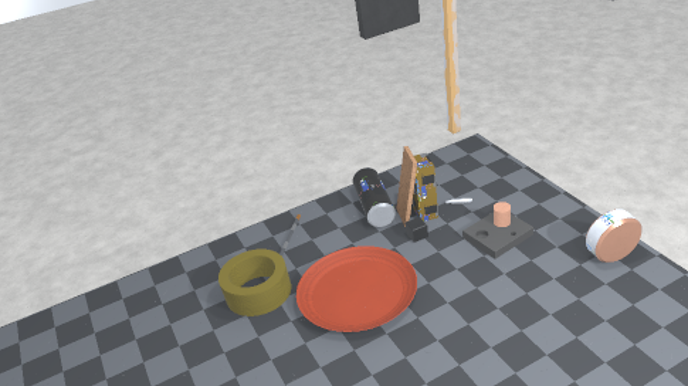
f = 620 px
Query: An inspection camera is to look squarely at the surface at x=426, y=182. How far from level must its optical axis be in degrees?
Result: 0°
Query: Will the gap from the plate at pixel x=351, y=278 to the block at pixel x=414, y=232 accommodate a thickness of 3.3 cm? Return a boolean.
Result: True
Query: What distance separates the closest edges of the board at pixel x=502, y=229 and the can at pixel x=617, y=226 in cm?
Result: 10.0 cm
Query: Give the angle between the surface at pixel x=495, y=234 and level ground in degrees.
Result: 2°
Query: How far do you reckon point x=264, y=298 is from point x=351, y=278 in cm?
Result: 14.6 cm
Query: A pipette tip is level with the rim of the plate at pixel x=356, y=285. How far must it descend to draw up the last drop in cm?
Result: 1.2 cm
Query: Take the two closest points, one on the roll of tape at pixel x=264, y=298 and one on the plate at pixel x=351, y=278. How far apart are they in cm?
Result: 1.6 cm
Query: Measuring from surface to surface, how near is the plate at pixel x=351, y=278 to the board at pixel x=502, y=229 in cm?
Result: 11.8 cm
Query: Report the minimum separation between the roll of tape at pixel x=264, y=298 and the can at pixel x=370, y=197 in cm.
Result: 17.6 cm
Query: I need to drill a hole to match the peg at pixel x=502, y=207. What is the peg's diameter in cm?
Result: 3.0 cm
